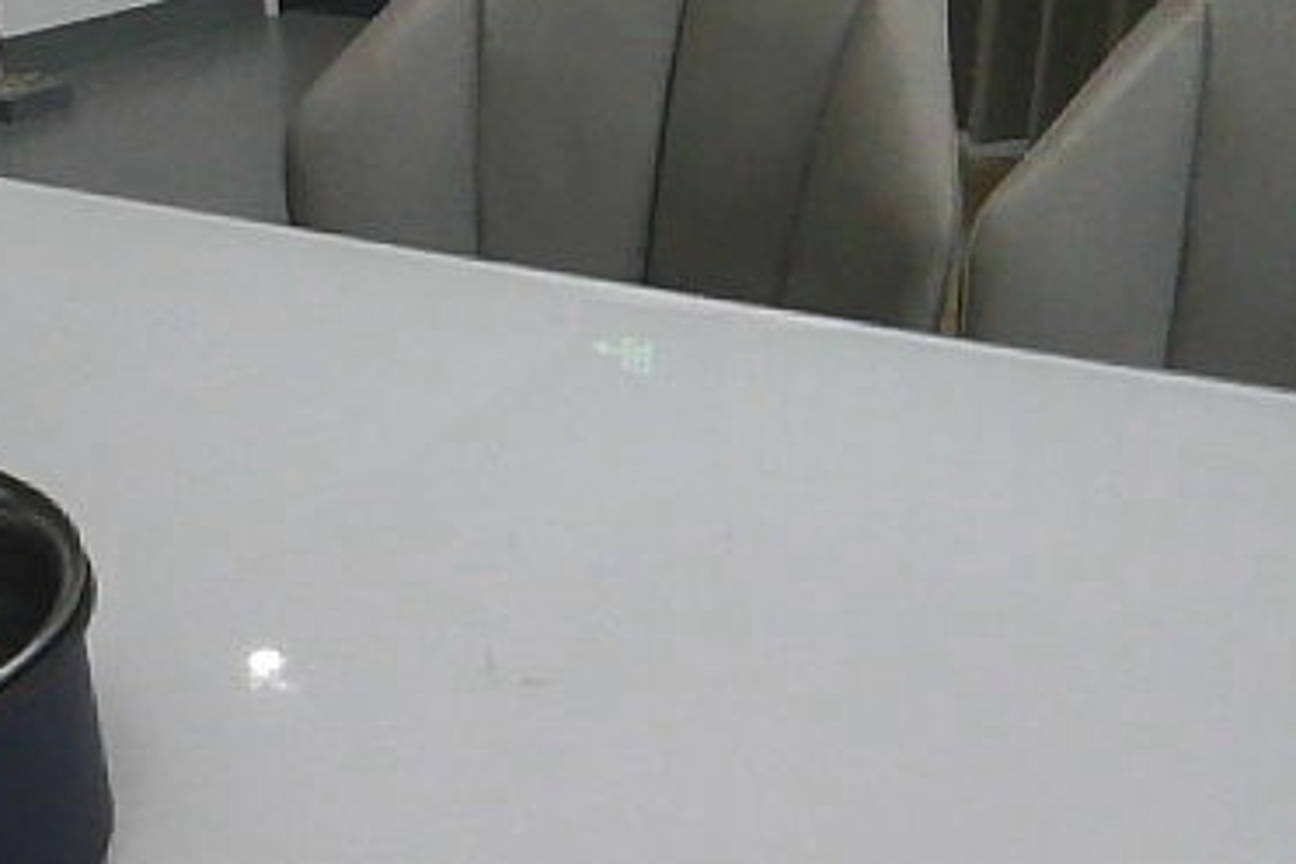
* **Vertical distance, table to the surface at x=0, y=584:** 0.090 m
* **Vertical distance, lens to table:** 0.314 m
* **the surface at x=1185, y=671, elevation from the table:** 0.000 m
